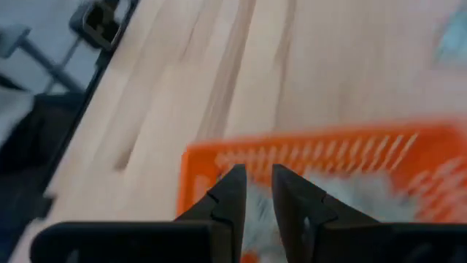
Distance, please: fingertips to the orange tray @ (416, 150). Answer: around 3.8 inches
